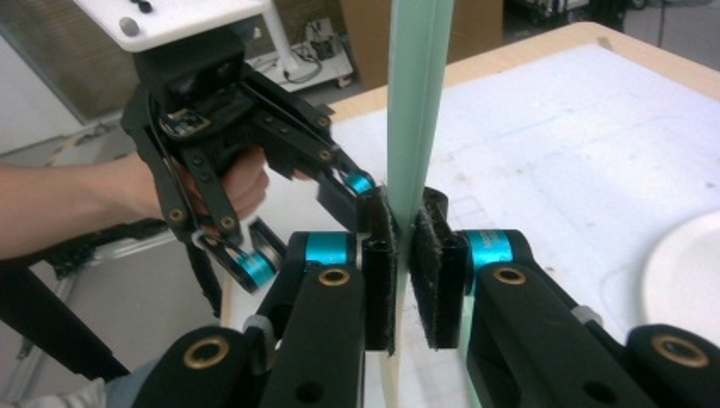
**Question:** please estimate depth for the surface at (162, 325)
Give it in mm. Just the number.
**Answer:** 1152

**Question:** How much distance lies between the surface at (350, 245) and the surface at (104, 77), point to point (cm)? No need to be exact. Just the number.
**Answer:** 291

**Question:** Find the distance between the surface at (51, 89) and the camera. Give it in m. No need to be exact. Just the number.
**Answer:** 2.32

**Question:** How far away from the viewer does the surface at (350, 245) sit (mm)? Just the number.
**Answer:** 84

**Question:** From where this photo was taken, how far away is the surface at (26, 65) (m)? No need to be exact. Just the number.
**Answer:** 2.20

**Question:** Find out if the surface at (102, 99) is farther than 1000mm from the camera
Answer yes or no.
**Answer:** Yes

